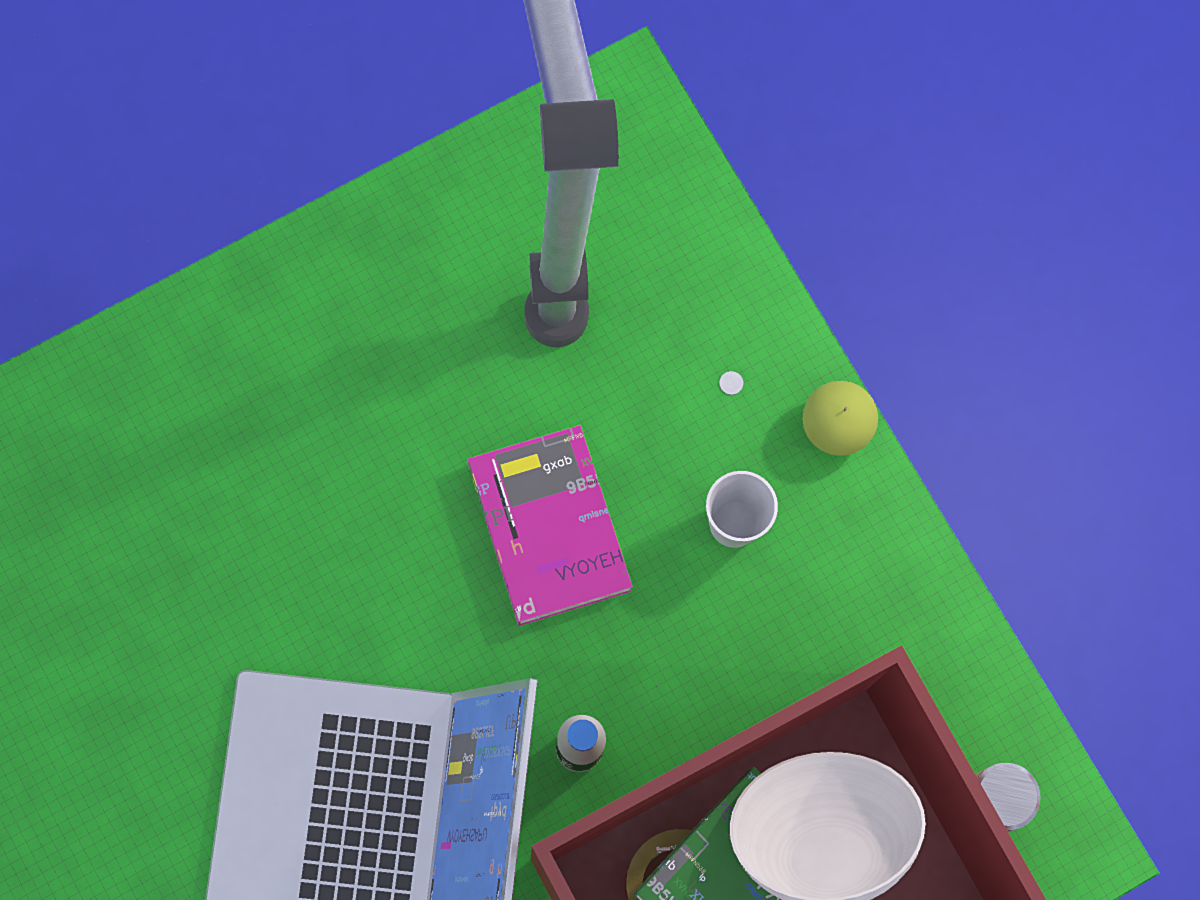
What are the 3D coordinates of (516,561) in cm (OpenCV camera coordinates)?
(-8.6, 11.5, 259.1)

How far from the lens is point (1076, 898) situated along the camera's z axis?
2.565 m

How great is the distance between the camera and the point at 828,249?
3.687 meters

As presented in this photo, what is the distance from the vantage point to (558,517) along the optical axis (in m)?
2.602

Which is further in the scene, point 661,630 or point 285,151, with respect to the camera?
point 285,151

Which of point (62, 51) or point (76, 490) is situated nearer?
point (76, 490)

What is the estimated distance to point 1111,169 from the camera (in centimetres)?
372.9

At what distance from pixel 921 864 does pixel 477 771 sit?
47.1cm

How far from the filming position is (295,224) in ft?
8.839

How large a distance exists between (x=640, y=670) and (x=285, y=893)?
42.6cm

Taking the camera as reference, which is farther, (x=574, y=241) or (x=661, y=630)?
(x=661, y=630)

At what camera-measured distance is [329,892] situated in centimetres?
252.9

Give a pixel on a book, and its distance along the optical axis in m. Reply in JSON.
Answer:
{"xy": [549, 525], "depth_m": 2.600}

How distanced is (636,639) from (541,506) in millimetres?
170

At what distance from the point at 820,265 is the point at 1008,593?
0.550m

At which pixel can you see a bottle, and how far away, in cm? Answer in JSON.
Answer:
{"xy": [580, 743], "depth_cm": 244.7}

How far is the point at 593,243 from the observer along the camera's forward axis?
2.700 meters

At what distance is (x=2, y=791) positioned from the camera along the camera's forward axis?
255.3cm

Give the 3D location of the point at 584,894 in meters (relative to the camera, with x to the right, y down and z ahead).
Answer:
(-0.016, 0.451, 2.547)
